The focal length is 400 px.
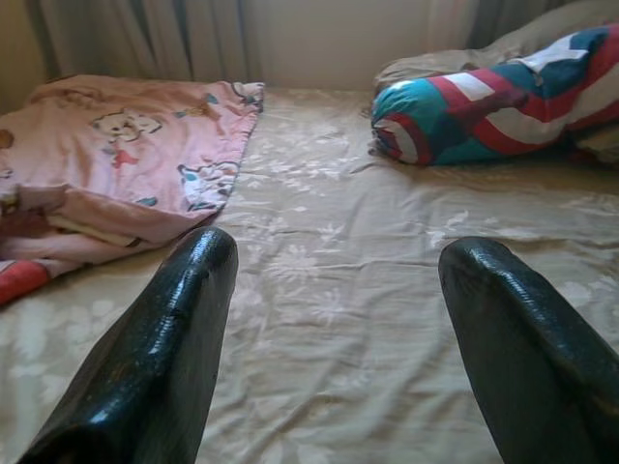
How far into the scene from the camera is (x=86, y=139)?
88.9cm

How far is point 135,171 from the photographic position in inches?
31.08

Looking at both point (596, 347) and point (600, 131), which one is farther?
point (600, 131)

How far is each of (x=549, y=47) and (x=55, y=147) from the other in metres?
1.125

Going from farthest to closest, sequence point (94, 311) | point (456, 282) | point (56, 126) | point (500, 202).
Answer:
point (56, 126) → point (500, 202) → point (94, 311) → point (456, 282)

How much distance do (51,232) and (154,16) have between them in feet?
3.184

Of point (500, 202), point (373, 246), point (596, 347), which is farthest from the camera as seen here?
point (500, 202)

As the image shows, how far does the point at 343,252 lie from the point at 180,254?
55.9 cm

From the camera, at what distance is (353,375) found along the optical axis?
17.59 inches

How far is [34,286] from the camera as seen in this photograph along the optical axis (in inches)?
20.49

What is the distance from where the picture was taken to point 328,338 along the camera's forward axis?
1.610 feet

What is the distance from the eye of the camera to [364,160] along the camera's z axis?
2.987ft

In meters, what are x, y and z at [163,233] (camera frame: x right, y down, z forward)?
(-0.231, 0.000, 0.609)

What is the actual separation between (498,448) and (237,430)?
1.209 ft

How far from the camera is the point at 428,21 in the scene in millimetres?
1145

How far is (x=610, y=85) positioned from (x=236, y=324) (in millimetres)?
848

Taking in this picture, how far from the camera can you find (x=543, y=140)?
2.776ft

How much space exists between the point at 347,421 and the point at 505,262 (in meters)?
0.374

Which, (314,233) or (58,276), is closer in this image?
(58,276)

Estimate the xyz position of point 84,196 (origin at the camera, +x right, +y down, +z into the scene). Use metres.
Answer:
(-0.337, -0.055, 0.573)

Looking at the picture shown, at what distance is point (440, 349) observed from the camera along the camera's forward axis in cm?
48.0

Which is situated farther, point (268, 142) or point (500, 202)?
point (268, 142)

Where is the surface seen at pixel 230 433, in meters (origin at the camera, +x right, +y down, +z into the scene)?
(-0.080, 0.203, 0.389)
